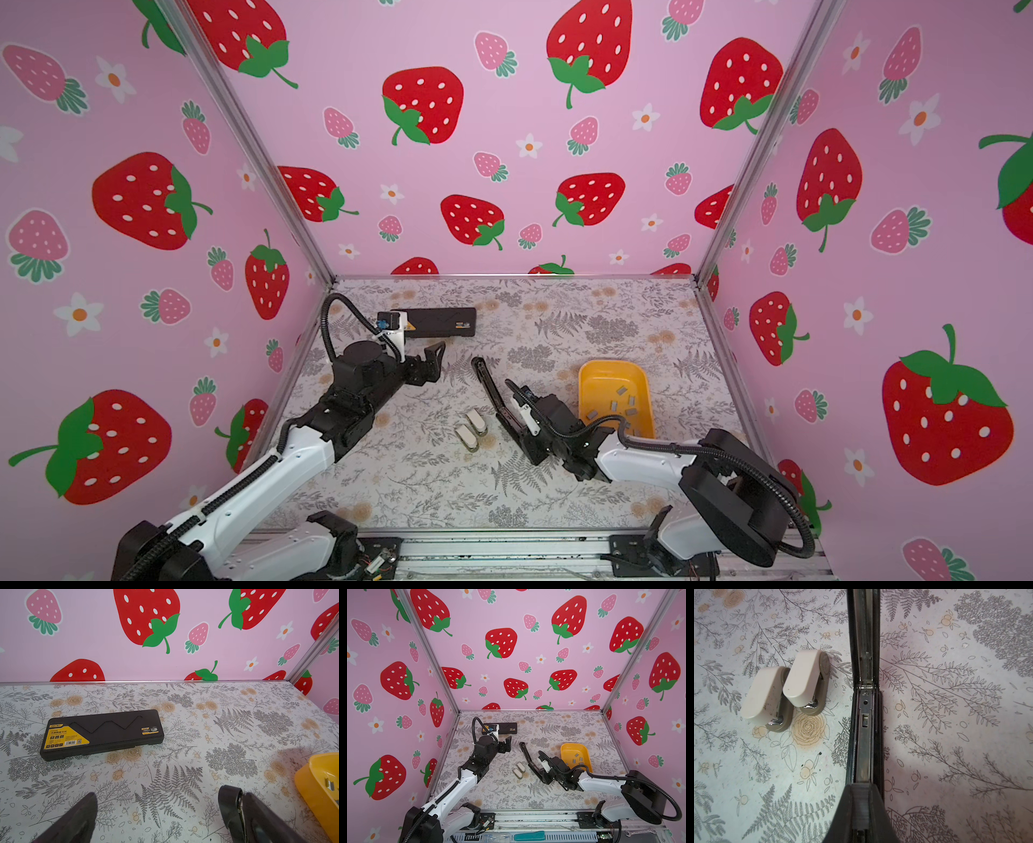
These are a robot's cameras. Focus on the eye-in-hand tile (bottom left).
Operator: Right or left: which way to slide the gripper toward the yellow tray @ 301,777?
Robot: Right, no doubt.
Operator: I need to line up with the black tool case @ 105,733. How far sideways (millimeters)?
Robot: It's 144mm to the left.
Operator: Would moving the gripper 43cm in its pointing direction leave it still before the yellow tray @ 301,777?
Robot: no
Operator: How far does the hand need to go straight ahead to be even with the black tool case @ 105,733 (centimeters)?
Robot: 22.8cm ahead.
